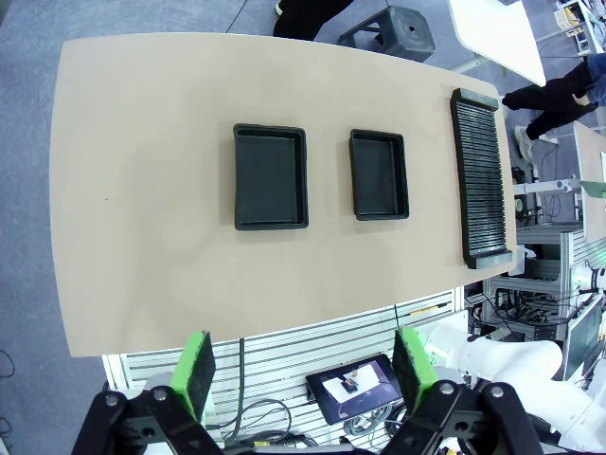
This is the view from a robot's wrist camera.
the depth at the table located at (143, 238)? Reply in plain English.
Seen from the camera, the table located at (143, 238) lies at a depth of 54.7 cm.

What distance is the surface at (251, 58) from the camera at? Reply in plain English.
The surface at (251, 58) lies at roughly 61.6 cm from the camera.

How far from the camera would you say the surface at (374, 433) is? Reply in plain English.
The camera is separated from the surface at (374, 433) by 89.4 cm.

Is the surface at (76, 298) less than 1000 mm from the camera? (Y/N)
Y

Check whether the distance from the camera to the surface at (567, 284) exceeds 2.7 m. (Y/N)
N

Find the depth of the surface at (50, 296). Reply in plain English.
The camera is separated from the surface at (50, 296) by 116.1 cm.

